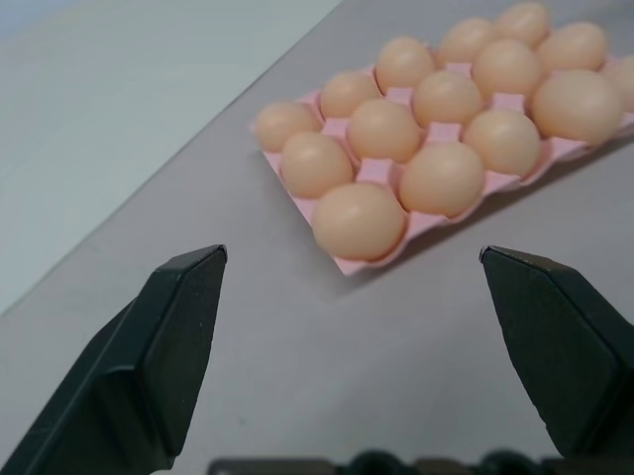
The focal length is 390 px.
point <21, 313> distance from viewpoint (mm)	220
point <406, 118> depth from viewpoint (mm)	214
distance from camera to the pink egg carton at pixel <369, 264> (mm)	184
camera depth of point <318, 237> (mm)	192
